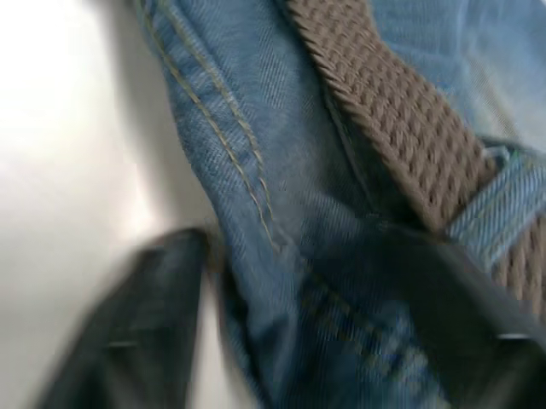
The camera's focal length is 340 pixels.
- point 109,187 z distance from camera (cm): 9
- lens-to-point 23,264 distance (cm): 7
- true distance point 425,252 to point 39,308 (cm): 9
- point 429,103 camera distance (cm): 10
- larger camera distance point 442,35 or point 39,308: point 442,35
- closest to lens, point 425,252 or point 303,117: point 425,252
